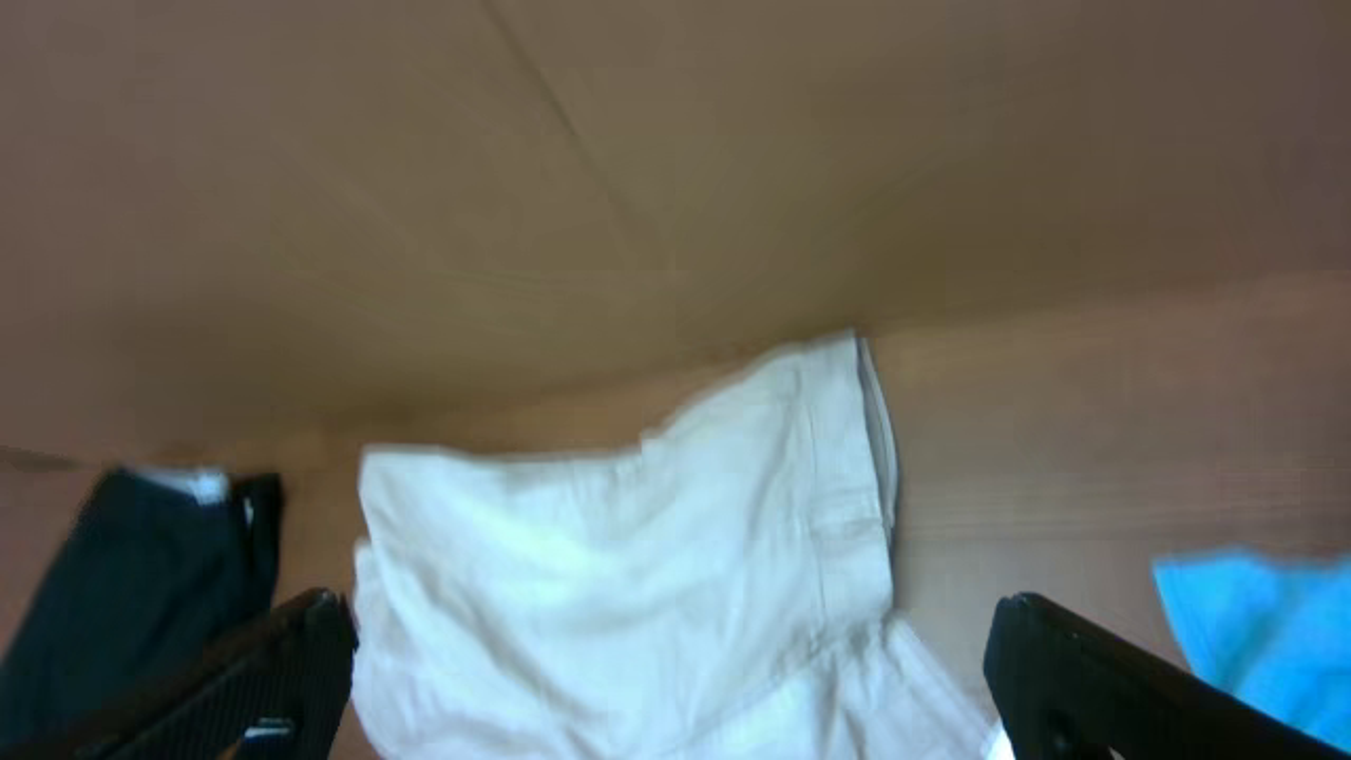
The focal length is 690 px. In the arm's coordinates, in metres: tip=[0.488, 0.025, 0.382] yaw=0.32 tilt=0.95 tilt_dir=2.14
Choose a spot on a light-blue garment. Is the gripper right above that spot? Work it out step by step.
Light-blue garment: pixel (1259, 611)
Spot straight below the gripper: (879, 710)
Offset right in the picture ~ 0.211 m
Offset up in the picture ~ 0.047 m
Picture right, in the arm's axes = (cos(yaw), sin(yaw)) = (cos(0.32), sin(0.32)) = (0.949, 0.315)
Picture up, in the arm's axes = (-sin(yaw), cos(yaw)) = (-0.315, 0.949)
Move = offset right * picture right + offset up * picture up = 0.211 * (0.949, 0.315) + 0.047 * (-0.315, 0.949) = (0.185, 0.111) m
Target = tip + move = (0.488, 0.025) + (0.185, 0.111) = (0.673, 0.136) m
Length of the move = sqrt(0.185**2 + 0.111**2) = 0.216 m
Lined up (within 0.02 m)? 0.216 >= 0.02, so no
